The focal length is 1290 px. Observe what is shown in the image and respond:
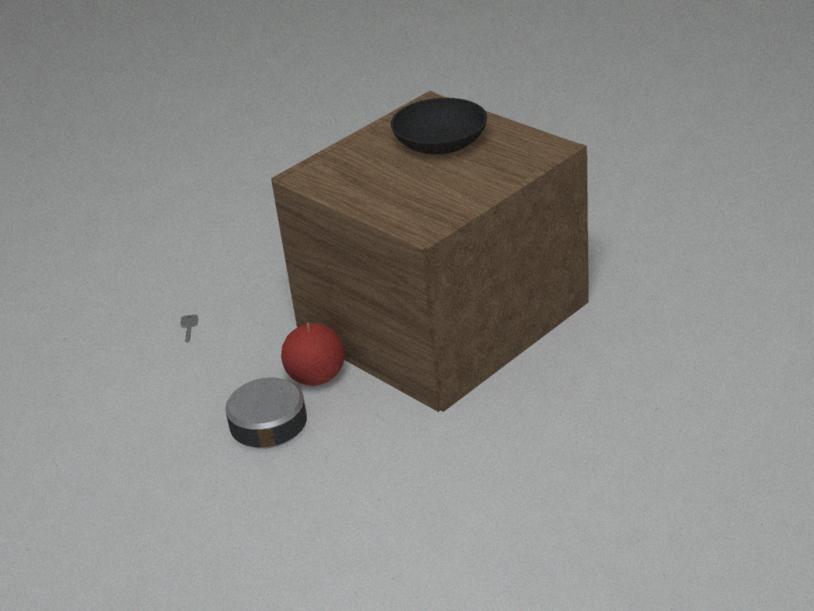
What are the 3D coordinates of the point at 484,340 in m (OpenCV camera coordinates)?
(0.085, 0.038, 1.410)

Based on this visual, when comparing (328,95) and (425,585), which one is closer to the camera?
(425,585)

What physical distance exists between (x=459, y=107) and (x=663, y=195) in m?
0.383

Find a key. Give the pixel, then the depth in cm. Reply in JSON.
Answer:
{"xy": [188, 324], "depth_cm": 157.3}

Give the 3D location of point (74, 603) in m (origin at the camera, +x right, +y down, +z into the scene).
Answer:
(-0.315, 0.282, 1.225)

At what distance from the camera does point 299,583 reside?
4.002 ft

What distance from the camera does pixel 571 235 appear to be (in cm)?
146.2

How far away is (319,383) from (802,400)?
1.706 ft

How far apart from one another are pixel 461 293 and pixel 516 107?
2.266 feet

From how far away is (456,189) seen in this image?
1369mm

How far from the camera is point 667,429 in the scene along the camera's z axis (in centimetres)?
134.8

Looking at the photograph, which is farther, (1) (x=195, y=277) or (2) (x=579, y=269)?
(1) (x=195, y=277)

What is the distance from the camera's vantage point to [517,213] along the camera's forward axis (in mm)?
1370

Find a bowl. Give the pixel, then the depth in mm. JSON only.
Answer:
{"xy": [439, 125], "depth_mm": 1478}

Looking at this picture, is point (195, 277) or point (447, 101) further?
point (195, 277)

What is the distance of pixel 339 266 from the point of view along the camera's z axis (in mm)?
1404

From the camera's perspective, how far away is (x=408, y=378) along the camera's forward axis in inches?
55.62

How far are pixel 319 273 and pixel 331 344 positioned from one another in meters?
0.082

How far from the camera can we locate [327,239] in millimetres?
1396
